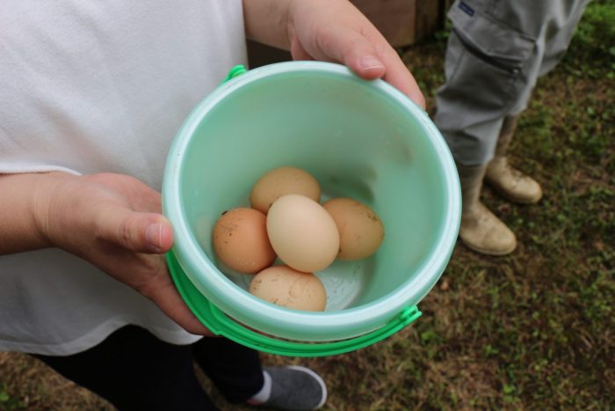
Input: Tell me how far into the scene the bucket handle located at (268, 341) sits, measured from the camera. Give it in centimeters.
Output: 50.3
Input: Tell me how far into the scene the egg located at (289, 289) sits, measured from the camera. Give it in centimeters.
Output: 54.5
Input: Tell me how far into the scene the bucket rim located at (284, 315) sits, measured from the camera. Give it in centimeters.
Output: 46.1
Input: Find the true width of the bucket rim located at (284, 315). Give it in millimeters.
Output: 171
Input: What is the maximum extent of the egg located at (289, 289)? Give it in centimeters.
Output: 5.2
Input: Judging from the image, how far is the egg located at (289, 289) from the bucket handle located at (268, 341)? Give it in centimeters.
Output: 5.2
